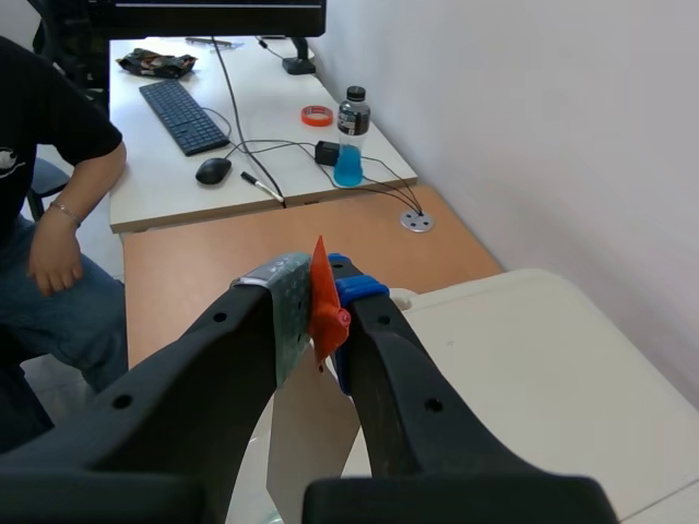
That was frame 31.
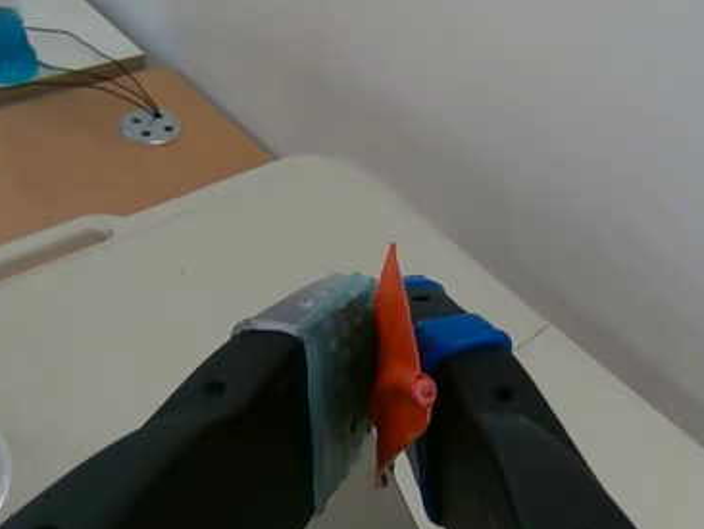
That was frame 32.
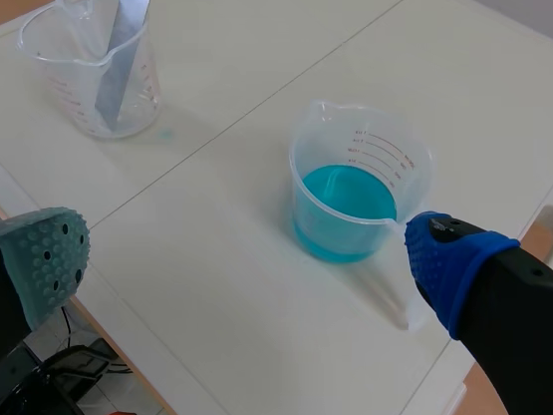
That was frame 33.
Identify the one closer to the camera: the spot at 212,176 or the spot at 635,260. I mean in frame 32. the spot at 635,260
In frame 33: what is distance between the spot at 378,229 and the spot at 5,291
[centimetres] 19.1 centimetres
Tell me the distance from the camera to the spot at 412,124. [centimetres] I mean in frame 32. 80.6 centimetres
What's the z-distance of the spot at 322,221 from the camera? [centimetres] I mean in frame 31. 92.1 centimetres
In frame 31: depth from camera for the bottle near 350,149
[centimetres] 96.1 centimetres
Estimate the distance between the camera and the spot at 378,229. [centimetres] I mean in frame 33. 23.3 centimetres
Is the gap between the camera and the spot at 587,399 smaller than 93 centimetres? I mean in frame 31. yes
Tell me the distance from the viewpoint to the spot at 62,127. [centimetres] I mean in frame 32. 100.6 centimetres
